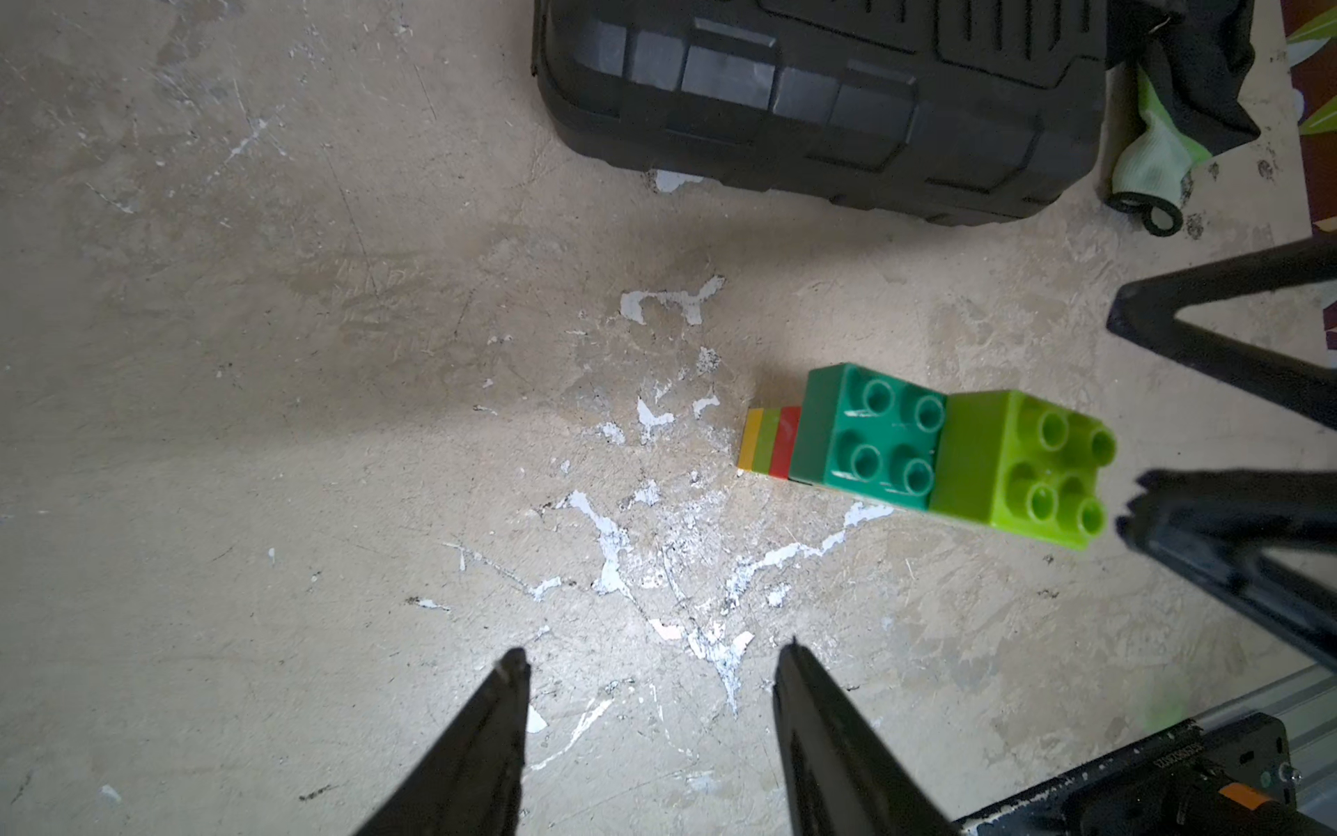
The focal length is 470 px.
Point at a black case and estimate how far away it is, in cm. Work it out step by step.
Pixel: (926, 109)
Endpoints: (550, 112), (1101, 112)
Size in pixels = 1101 − 550 = 551 px
True size ≈ 26.0 cm
Distance from the camera = focal length × true size ÷ size in pixels = 470 × 26.0 ÷ 551 = 22.2 cm
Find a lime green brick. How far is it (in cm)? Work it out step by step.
Pixel: (1023, 454)
Endpoints: (1008, 530), (1041, 400)
Size in pixels = √((1041 − 1008)² + (530 − 400)²) = 134 px
True size ≈ 3.0 cm
Distance from the camera = focal length × true size ÷ size in pixels = 470 × 3.0 ÷ 134 = 10.5 cm
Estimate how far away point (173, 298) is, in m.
0.20
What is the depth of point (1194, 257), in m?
0.35
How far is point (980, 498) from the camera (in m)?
0.11
